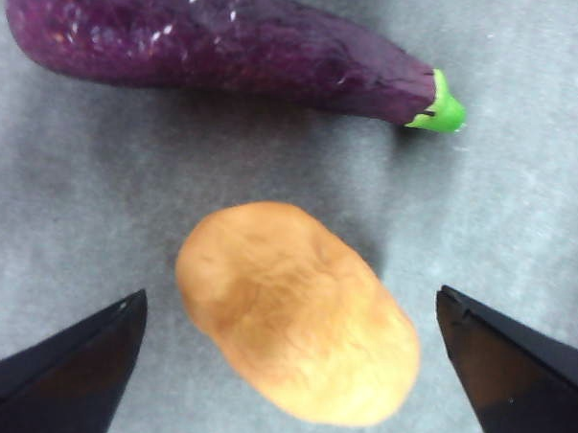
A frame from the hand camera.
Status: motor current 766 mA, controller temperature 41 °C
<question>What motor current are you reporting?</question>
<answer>766 mA</answer>
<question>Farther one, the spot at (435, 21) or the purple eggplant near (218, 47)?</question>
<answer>spot at (435, 21)</answer>
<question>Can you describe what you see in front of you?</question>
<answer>A glossy purple eggplant with a green end and a lumpy orange-tan object that looks like a potato rest on a grey surface. Two dark gripper fingers come in from the lower left and lower right edges of the view.</answer>
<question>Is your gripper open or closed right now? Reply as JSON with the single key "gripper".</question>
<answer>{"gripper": "open"}</answer>
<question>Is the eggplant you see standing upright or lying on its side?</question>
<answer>It is lying on its side.</answer>
